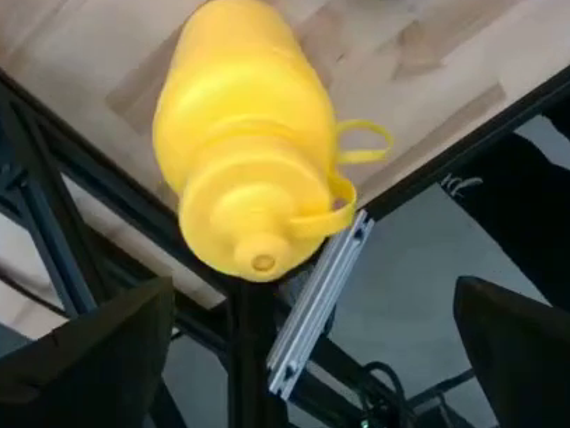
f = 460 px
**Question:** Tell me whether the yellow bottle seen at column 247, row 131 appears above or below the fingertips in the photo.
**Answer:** In the photo, the yellow bottle seen at column 247, row 131 is above the fingertips.

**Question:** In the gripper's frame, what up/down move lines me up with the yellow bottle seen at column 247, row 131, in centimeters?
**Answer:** Shift 3.1 centimeters up.

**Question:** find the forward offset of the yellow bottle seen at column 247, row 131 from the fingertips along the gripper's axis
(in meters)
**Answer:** Roughly 0.044 meters ahead of the tips.

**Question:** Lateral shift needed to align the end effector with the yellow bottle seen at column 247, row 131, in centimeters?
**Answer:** Roughly 2.0 centimeters to the left.

